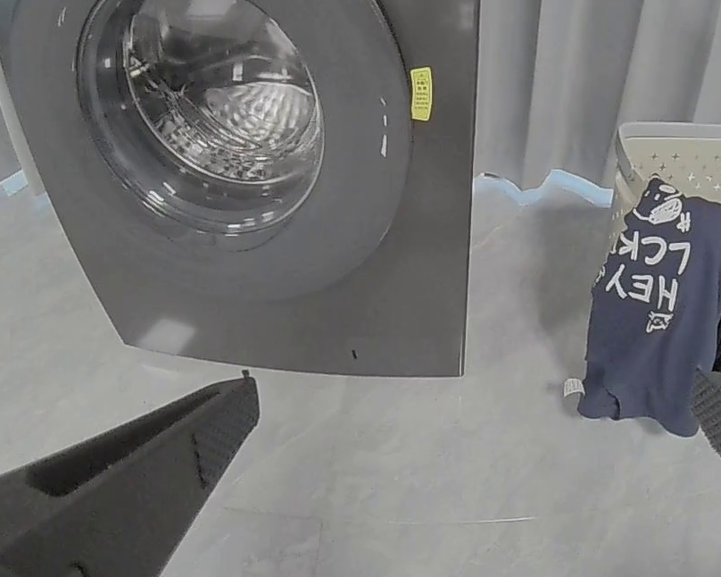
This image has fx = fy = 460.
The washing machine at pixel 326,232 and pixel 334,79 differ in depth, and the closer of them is pixel 334,79.
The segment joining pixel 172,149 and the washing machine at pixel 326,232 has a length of 28.0 cm.
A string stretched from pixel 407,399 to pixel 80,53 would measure 64.4 cm.
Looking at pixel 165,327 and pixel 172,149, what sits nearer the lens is pixel 172,149.
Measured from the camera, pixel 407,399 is 74.6 cm away.
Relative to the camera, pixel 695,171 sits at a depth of 63.4 cm.
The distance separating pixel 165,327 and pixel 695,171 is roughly 91.8 cm.
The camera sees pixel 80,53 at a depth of 45.6 cm.
